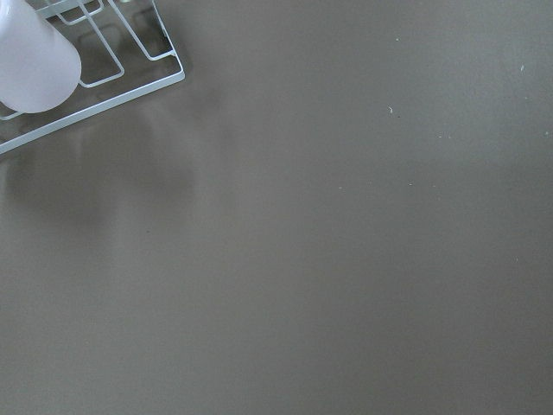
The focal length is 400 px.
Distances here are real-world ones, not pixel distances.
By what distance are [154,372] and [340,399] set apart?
0.588 feet

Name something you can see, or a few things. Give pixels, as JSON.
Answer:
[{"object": "wire cup rack", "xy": [86, 60]}]

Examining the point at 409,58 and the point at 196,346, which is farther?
the point at 409,58

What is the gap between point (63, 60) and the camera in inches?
13.17

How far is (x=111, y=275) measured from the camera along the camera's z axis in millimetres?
397

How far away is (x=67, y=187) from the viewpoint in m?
0.411

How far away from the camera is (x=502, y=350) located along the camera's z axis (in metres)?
0.400

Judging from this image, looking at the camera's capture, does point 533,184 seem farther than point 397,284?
Yes

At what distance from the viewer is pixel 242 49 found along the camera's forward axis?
1.471 ft

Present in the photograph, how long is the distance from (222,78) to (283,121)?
0.273 ft

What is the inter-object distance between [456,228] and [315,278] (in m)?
0.158

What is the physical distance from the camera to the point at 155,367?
0.383 meters

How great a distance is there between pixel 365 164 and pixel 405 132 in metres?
0.059

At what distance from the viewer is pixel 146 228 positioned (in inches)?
16.01

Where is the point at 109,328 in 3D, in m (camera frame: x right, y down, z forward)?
(-0.161, 0.115, 0.387)

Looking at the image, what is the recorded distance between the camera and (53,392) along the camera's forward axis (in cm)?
37.4

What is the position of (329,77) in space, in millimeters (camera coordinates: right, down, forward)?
(59, -147, 447)

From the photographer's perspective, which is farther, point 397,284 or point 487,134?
point 487,134
